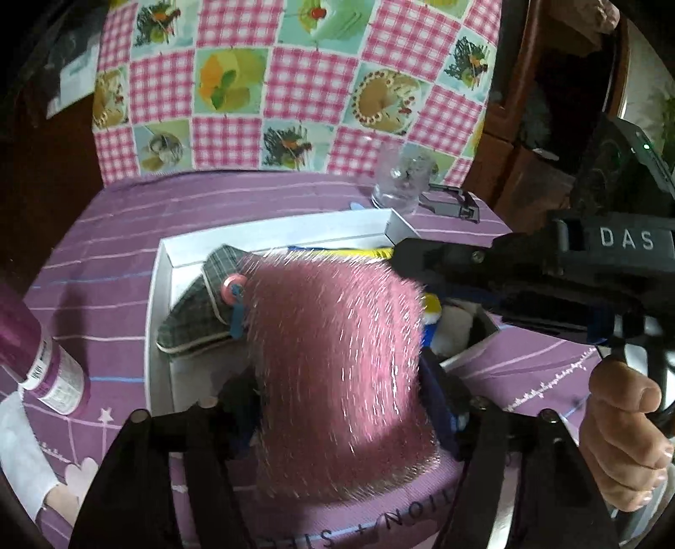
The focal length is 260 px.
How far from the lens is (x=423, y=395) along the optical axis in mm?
97

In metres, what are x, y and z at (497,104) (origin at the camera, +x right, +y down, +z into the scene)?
(0.323, -0.376, 0.373)

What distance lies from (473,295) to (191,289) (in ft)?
0.615

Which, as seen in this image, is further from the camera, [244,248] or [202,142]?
[202,142]

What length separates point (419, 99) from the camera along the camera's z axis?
328mm

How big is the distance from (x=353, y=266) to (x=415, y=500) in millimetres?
163

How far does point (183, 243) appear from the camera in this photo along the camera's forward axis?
222mm

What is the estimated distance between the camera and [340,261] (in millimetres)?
104

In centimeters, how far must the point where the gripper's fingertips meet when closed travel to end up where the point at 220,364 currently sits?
10.8

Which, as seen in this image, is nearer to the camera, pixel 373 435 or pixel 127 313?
pixel 373 435

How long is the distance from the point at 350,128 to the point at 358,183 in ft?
0.328

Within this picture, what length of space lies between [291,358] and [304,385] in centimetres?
1.1

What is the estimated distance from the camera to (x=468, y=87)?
0.303 metres

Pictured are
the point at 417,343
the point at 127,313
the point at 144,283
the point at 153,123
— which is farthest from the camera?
the point at 153,123

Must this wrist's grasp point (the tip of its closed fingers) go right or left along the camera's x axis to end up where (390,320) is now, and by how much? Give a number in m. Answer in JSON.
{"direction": "right", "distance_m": 0.019}

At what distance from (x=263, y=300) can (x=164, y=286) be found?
169mm

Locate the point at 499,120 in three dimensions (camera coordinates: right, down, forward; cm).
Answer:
(33.5, -34.8, 39.7)

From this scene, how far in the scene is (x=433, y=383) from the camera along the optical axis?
3.53 inches

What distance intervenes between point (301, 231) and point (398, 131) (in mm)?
274

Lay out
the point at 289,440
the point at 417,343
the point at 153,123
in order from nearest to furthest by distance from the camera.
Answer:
the point at 289,440
the point at 417,343
the point at 153,123

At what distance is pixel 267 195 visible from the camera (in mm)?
364

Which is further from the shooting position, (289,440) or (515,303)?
(515,303)

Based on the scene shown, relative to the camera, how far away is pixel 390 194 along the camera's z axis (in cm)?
34.8

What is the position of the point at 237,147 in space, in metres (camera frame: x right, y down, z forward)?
(-0.181, -0.232, 0.371)

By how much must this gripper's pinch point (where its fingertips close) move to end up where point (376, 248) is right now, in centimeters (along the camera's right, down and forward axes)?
(4.0, -7.7, 17.4)

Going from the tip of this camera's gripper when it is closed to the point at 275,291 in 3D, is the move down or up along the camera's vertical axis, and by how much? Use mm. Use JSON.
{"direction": "up", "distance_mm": 32}

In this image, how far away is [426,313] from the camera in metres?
0.170
